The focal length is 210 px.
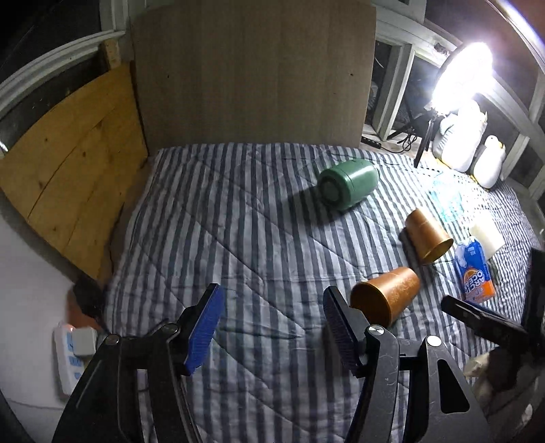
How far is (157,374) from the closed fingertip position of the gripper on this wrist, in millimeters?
91

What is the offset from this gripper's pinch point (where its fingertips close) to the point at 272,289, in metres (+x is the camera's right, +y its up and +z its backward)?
(-0.001, -0.044, -0.150)

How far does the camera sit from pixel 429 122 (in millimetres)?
426

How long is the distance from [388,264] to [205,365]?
312mm

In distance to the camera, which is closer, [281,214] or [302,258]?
[302,258]

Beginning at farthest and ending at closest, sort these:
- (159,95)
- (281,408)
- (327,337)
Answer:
1. (159,95)
2. (327,337)
3. (281,408)

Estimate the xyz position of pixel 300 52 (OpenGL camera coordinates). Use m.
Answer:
(0.057, 0.385, -0.326)

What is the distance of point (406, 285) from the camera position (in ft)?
0.734

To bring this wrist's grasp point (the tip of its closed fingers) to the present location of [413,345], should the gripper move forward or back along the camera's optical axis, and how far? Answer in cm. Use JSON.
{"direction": "back", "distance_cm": 6.7}

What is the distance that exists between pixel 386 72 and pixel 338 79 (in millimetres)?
224

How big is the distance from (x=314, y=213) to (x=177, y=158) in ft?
1.101

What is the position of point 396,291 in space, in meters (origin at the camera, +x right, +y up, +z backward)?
(0.148, -0.071, -0.215)

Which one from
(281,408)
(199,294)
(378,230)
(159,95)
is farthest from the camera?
(159,95)

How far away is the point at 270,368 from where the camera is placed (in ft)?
0.721

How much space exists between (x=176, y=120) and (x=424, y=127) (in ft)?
2.592

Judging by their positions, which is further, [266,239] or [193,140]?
[193,140]

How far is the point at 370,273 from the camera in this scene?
0.298 m

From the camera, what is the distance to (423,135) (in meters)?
0.451

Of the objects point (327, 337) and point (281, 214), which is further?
point (281, 214)

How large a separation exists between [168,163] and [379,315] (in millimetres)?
507

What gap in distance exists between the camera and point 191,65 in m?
0.334

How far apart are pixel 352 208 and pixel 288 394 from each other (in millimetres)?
325

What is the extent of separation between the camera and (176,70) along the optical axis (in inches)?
13.24

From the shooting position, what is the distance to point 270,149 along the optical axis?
459mm

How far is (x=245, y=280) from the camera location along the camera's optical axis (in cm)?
28.6

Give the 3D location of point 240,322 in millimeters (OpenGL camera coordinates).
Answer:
(-42, -117, -250)

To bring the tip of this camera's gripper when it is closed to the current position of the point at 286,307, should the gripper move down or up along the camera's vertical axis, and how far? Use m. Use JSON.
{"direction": "down", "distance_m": 0.065}
